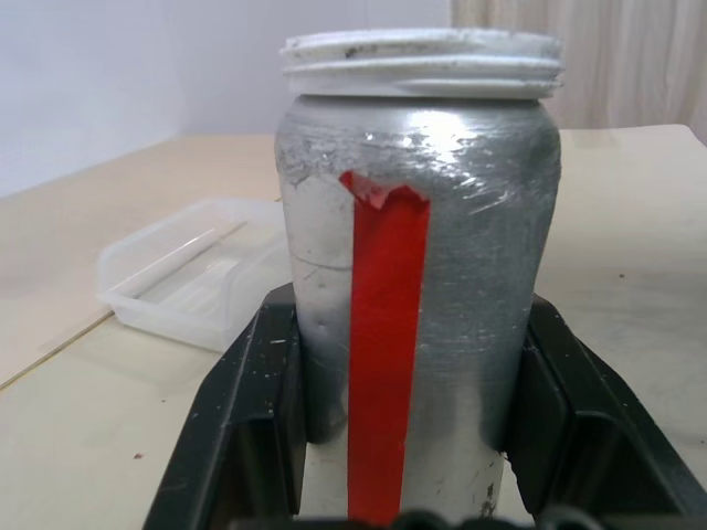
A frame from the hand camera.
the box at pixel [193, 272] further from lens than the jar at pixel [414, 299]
yep
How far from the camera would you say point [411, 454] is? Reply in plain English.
Roughly 7.0 cm.
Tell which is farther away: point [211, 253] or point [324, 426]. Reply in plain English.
It would be point [211, 253].
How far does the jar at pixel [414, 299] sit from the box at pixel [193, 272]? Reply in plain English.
They're about 27.3 cm apart.
